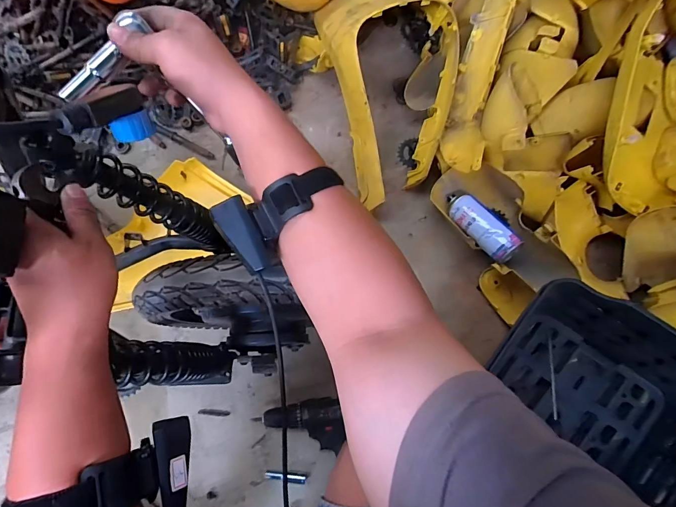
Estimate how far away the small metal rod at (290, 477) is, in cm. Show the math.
Opposite edges: (264, 475), (307, 479)
Real span ≈ 8.2 cm
Apparent span = √((307 − 264)² + (479 − 475)²) = 43 px
Focal length ≈ 370 px
Distance = focal length × real span / apparent span = 370 × 8.2 / 43 = 70.6 cm
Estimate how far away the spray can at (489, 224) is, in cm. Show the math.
Opposite edges: (450, 195), (512, 256)
Real span ≈ 18.4 cm
Apparent span = √((512 − 450)² + (256 − 195)²) = 87 px
Distance = focal length × real span / apparent span = 370 × 18.4 / 87 = 78.3 cm
